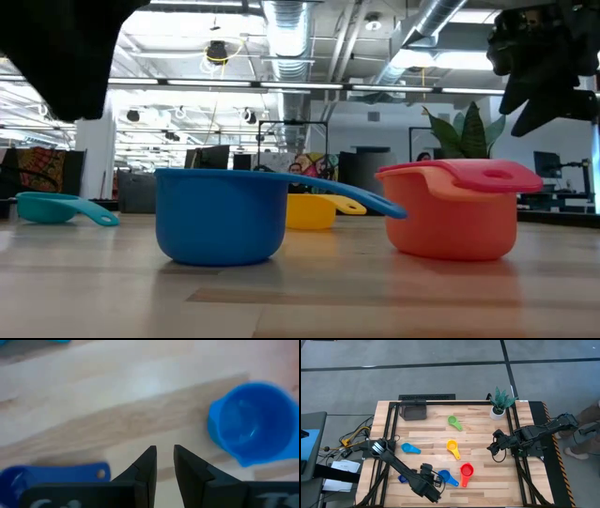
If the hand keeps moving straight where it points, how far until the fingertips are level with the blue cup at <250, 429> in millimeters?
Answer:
Roughly 72 millimeters.
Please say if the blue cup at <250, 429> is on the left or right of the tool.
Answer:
Right.
